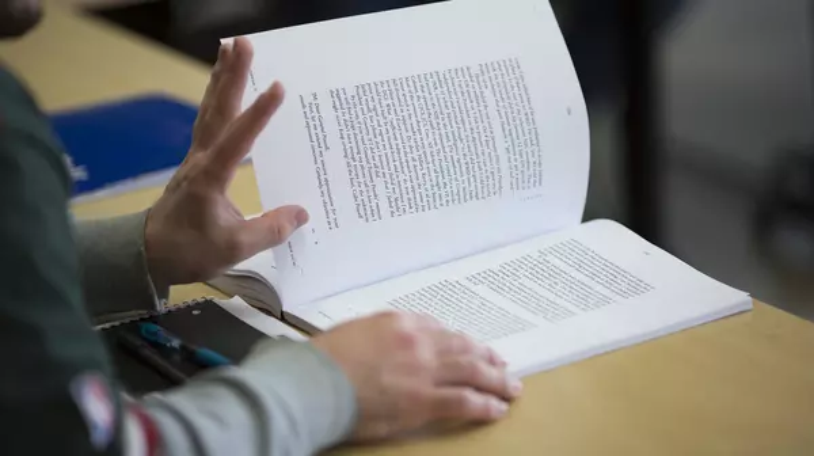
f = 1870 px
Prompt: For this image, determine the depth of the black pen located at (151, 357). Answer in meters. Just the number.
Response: 1.27

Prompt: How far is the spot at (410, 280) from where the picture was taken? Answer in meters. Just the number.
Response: 1.38

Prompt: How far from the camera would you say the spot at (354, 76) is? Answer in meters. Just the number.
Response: 1.37

